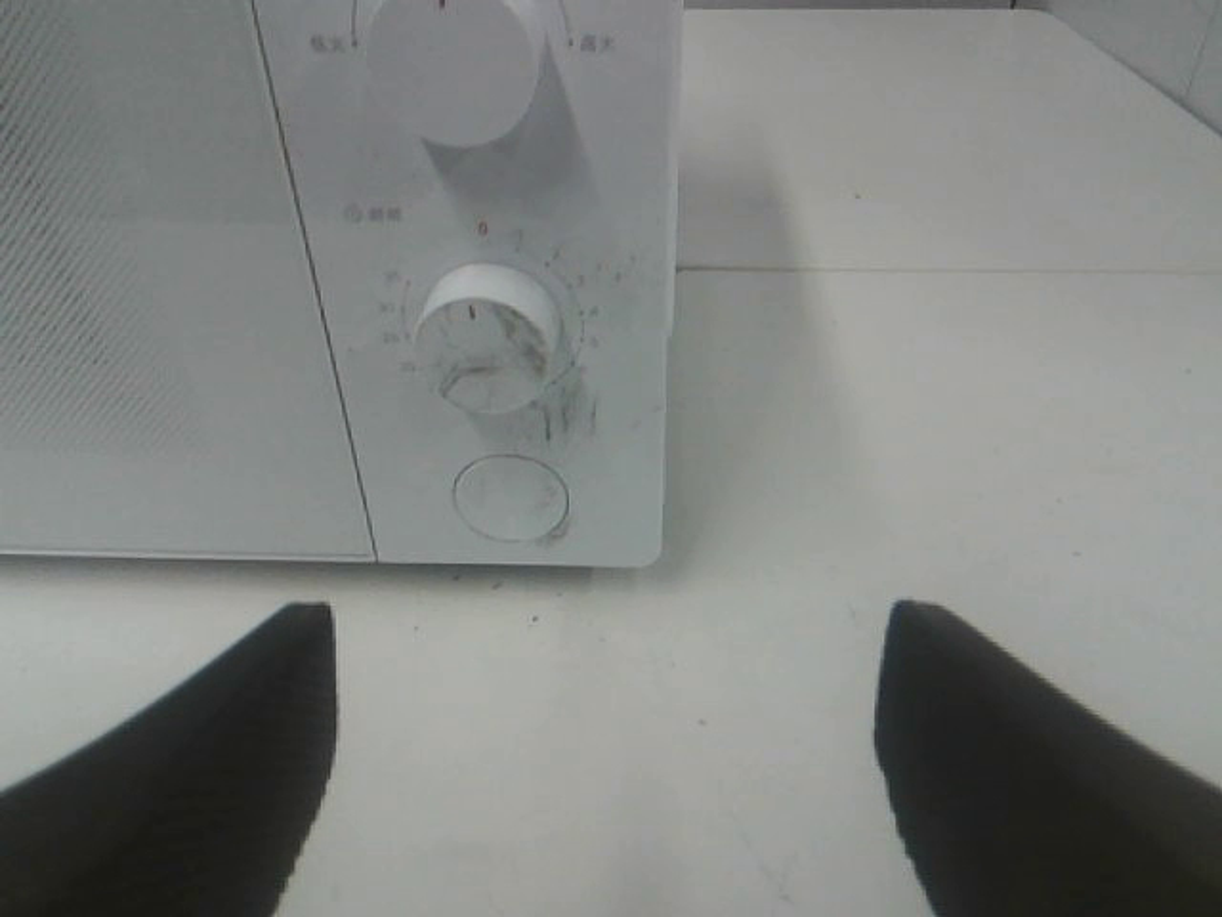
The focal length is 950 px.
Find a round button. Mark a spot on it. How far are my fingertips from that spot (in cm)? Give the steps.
Where the fingertips would meet: at (612, 669), depth ~ 12.0 cm
Round button: at (510, 497), depth ~ 29.4 cm
Ahead = object depth - fingertip depth = 29.4 - 12.0 = 17.4 cm
Right of the fingertips ~ -3.1 cm
Down from the fingertips ~ -0.8 cm
Distance = sqrt(ahead**2 + right**2 + down**2) = sqrt(17.4**2 + (-3.1)**2 + (-0.8)**2) = 17.7 cm
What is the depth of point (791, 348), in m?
0.459
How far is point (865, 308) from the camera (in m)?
0.490
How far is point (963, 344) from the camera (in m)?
0.461
